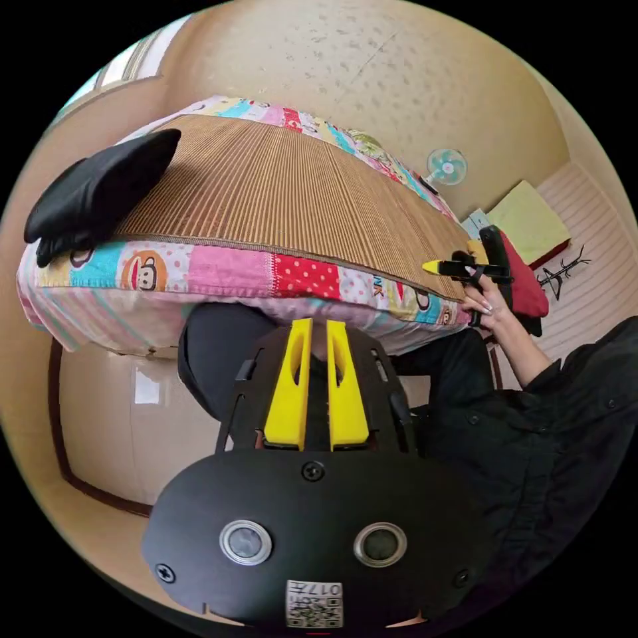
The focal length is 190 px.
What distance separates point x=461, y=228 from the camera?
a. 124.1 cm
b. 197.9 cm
a
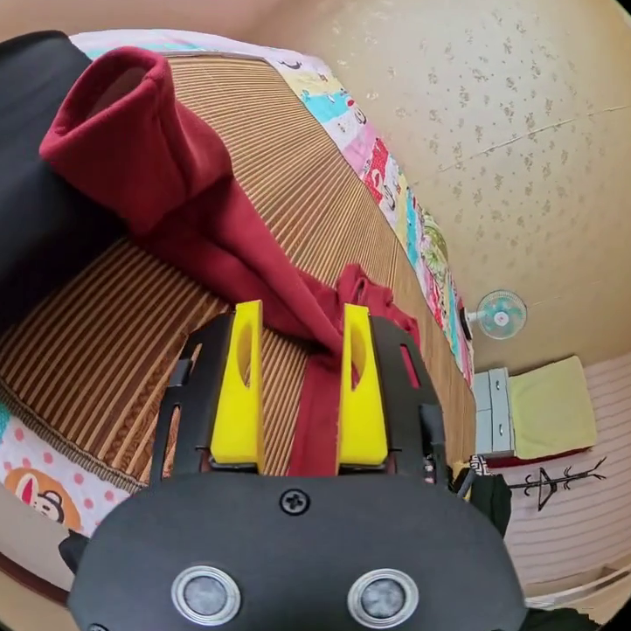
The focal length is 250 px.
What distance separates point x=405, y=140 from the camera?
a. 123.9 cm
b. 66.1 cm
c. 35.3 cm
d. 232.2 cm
a
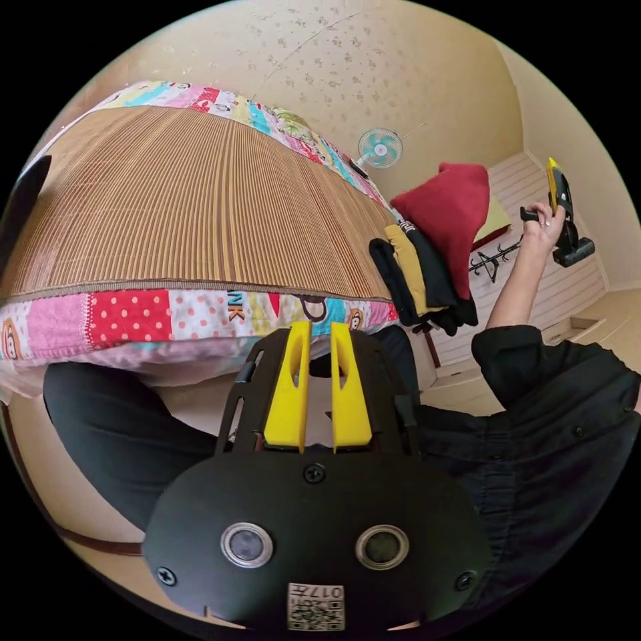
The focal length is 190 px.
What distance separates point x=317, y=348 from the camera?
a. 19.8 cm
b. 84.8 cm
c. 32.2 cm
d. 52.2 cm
d
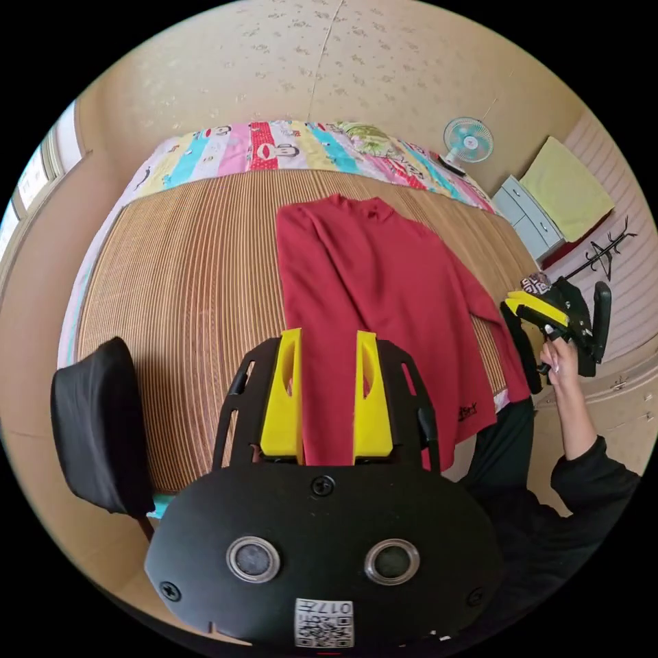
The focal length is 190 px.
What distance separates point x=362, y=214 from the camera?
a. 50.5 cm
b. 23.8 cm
a
